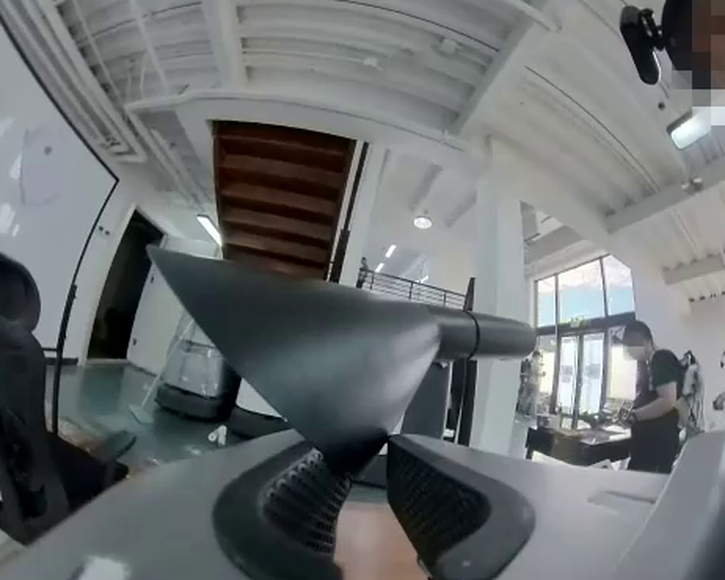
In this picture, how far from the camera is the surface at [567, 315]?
The camera is 225.5 in from the surface at [567, 315].
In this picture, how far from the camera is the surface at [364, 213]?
The camera is 59.1 in from the surface at [364, 213].
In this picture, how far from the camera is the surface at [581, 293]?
The camera is 212.3 in from the surface at [581, 293].
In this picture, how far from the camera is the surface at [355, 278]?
The camera is 53.8 in from the surface at [355, 278].
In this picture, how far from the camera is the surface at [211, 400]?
The camera is 68.0 in from the surface at [211, 400].
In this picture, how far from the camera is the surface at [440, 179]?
The camera is 193.7 in from the surface at [440, 179].
